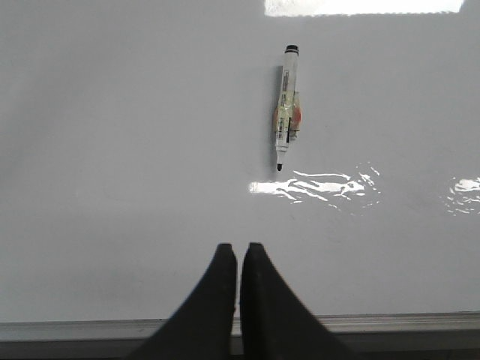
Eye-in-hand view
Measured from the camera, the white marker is 15.5 inches away.
